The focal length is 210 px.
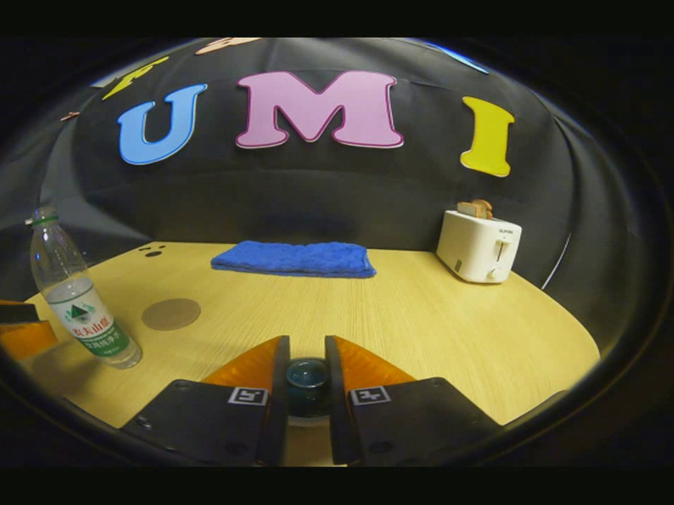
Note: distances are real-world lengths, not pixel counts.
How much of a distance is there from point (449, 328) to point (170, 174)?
74.3 cm

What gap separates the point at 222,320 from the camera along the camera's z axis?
23.8 centimetres

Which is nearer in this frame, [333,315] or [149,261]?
[333,315]

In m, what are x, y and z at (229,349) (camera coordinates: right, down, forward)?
(-0.116, 0.122, 0.189)

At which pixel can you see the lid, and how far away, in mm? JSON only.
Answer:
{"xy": [307, 375], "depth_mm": 97}

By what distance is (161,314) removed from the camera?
0.706 ft

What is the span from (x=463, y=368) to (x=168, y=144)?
2.613 feet

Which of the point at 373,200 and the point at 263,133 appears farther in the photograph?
the point at 373,200

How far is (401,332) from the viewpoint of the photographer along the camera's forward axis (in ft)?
0.827

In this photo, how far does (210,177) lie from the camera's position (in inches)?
16.99

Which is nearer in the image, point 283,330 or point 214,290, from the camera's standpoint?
point 283,330

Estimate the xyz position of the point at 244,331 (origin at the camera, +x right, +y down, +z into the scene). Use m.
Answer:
(-0.111, 0.109, 0.225)

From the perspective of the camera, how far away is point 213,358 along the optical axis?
0.553 ft

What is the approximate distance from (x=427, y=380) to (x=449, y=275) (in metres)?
0.437

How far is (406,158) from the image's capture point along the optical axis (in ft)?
1.381

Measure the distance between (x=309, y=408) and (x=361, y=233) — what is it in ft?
1.589

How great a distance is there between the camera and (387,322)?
0.273 meters

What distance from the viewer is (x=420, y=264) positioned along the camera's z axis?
0.492m
